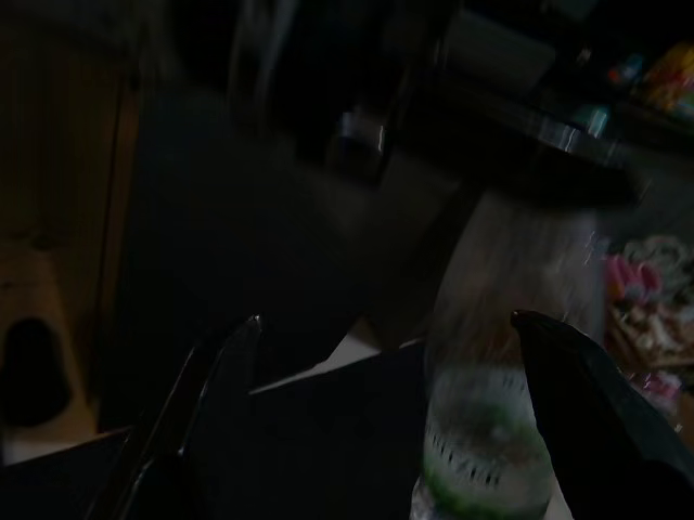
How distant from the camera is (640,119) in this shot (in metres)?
0.87

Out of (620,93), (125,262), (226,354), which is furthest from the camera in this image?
(620,93)

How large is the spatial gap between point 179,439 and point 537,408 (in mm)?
75

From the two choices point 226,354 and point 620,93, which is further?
point 620,93

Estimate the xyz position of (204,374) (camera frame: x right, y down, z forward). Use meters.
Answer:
(-0.027, 0.022, 0.082)

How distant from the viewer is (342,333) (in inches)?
36.06

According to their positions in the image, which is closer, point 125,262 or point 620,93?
point 125,262

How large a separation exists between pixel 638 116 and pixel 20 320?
1263 mm

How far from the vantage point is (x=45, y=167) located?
815 mm

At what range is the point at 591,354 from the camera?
8.2 cm

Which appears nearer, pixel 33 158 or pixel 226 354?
pixel 226 354

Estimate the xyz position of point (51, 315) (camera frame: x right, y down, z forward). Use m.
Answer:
(-0.572, 0.118, 0.843)

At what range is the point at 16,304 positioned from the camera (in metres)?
0.84

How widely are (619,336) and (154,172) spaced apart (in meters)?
1.09

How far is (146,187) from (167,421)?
40.3 cm

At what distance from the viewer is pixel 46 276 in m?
0.86

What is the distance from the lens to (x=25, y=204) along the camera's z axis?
0.90 meters

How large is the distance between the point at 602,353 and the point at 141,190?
1.410 ft

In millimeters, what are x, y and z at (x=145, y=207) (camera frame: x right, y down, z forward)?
(-206, -48, 447)

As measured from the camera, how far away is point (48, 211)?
83.9cm

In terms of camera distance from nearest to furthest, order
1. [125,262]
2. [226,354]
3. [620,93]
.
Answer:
1. [226,354]
2. [125,262]
3. [620,93]

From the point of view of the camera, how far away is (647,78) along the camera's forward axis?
1169mm

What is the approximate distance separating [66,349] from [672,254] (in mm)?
1719
